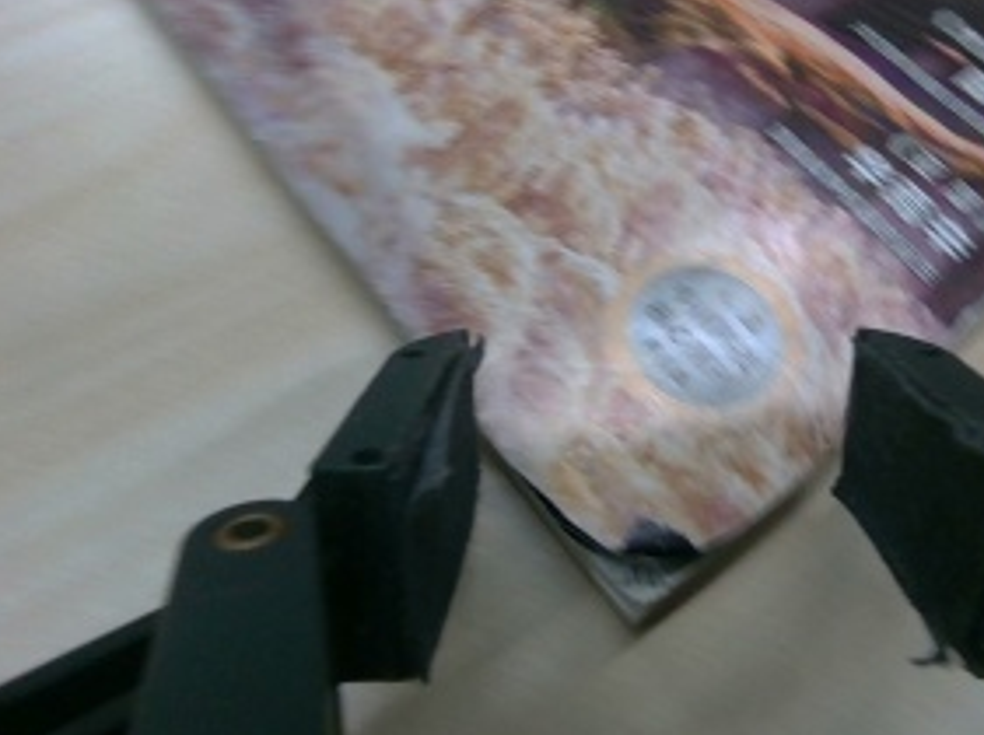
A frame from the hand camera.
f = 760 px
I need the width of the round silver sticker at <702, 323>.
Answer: Roughly 2.1 centimeters.
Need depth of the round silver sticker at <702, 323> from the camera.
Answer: Depth: 10.7 centimeters.
